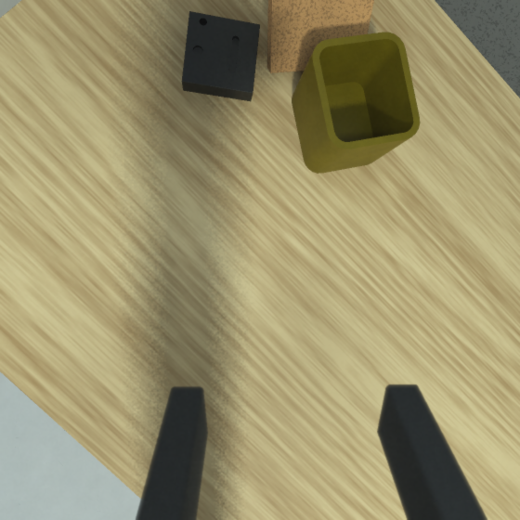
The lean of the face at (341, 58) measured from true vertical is 0 degrees.
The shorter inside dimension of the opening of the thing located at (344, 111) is 83 mm.
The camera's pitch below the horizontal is 82 degrees.
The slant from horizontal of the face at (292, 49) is 48 degrees.
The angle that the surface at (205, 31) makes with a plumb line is 90 degrees.
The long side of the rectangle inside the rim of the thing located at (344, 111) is 94 mm.
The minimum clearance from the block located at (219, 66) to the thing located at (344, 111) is 48 mm.
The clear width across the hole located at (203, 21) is 9 mm.
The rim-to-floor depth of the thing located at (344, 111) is 86 mm.
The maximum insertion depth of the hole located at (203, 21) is 8 mm.
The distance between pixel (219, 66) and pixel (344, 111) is 157 mm.
